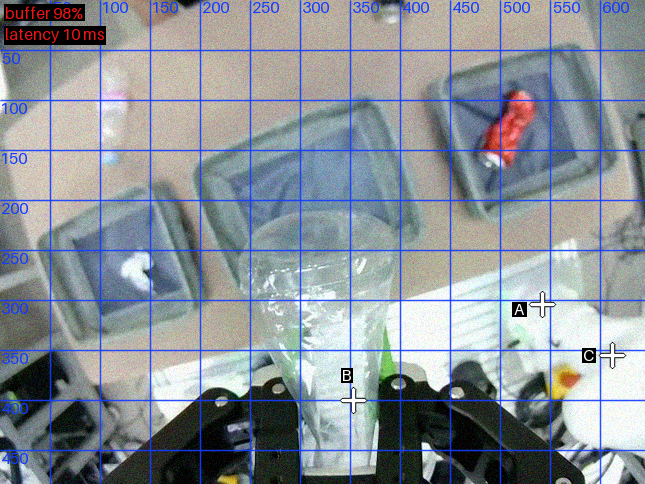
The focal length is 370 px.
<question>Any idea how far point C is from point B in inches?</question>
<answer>21.3 inches</answer>
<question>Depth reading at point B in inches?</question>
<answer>4.1 inches</answer>
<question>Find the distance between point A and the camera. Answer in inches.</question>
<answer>25.6 inches</answer>
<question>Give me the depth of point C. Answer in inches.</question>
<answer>16.2 inches</answer>
